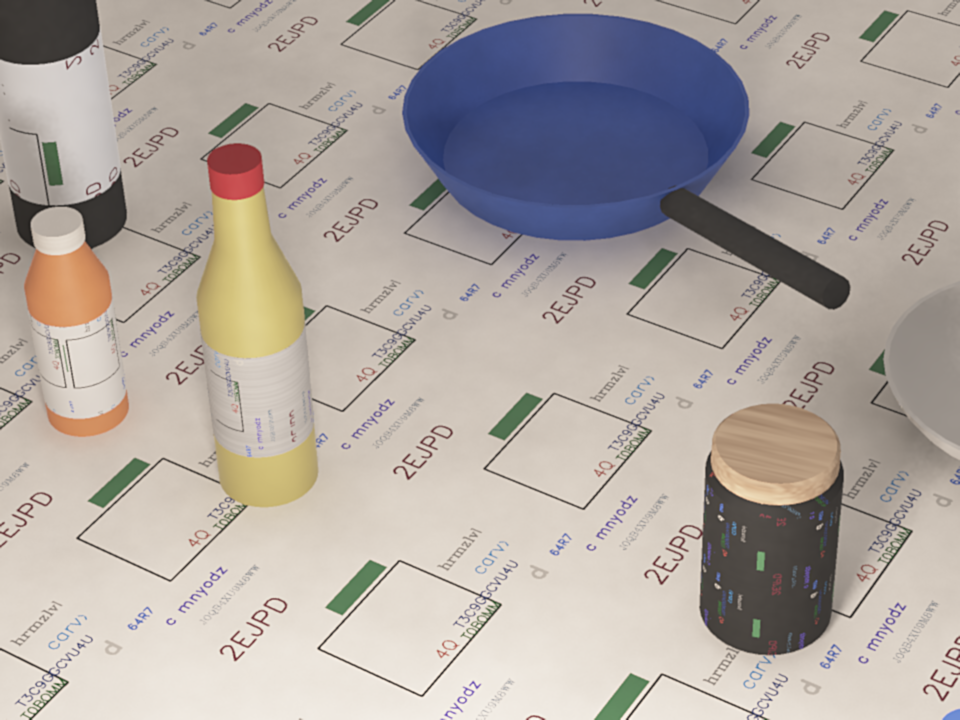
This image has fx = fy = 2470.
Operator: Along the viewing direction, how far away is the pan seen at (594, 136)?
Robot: I'd say 175 centimeters.
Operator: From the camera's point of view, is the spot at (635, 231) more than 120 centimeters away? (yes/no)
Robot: yes
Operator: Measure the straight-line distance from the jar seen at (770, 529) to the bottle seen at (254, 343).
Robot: The distance is about 31 centimeters.
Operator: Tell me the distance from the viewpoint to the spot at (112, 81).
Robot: 183 centimeters from the camera.
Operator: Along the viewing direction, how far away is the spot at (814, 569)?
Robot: It's about 132 centimeters away.
